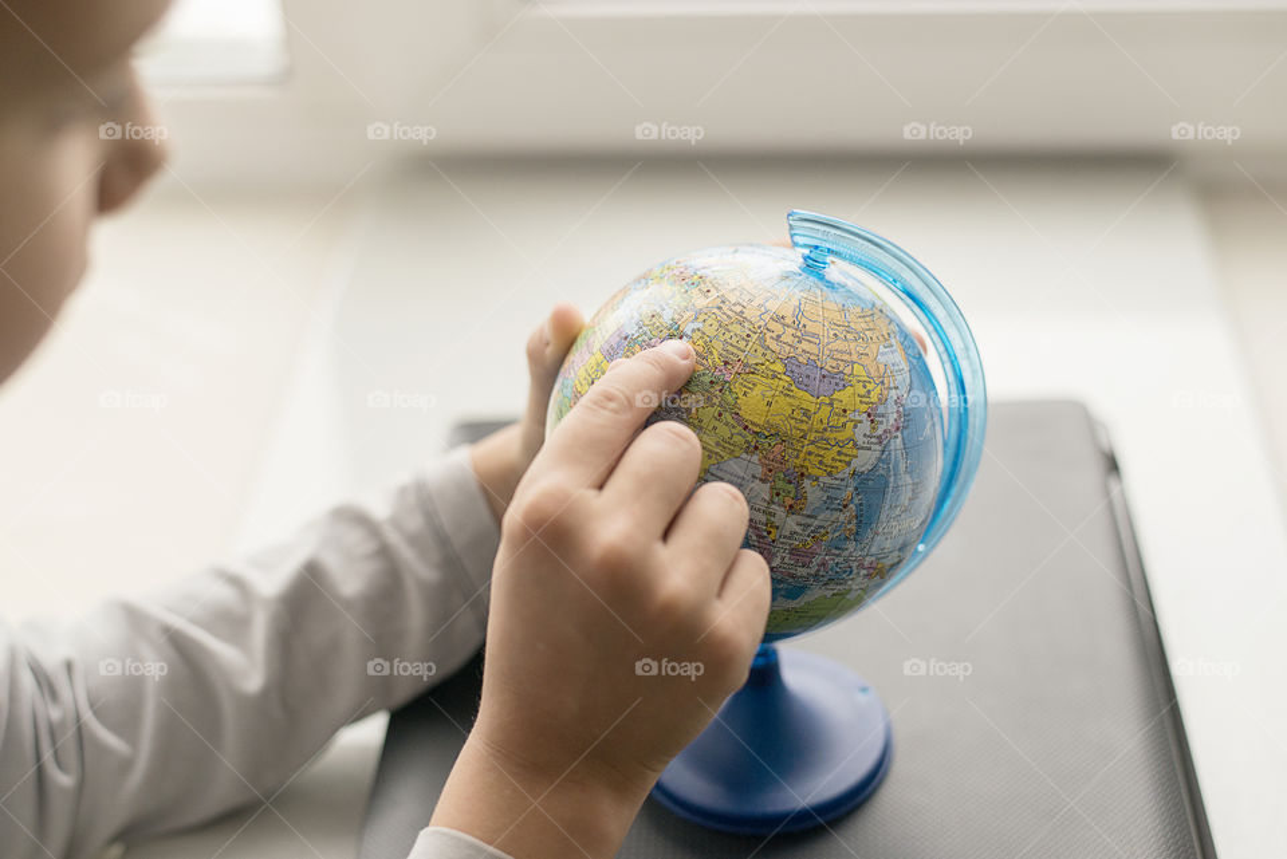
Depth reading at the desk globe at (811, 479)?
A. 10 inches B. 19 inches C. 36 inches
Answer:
B.
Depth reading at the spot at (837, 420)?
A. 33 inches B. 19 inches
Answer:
B.
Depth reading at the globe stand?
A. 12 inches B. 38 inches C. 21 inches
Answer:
C.
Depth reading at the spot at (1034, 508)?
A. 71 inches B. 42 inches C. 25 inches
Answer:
C.
